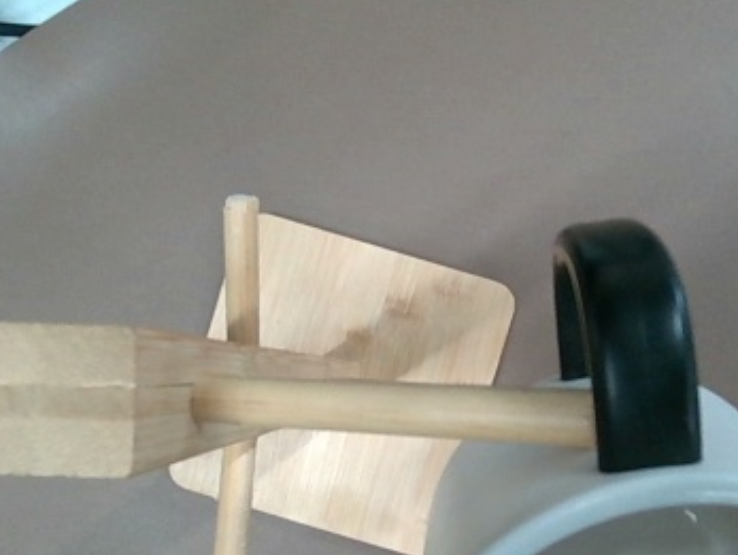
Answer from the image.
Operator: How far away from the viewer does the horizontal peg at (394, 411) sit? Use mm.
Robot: 146 millimeters
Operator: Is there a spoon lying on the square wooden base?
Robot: No, there isn't.
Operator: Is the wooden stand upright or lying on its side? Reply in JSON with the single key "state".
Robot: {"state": "upright"}
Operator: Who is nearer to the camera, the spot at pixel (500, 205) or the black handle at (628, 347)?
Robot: the black handle at (628, 347)
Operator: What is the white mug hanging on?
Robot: a wooden peg of the stand
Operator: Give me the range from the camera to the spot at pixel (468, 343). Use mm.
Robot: 460 millimeters
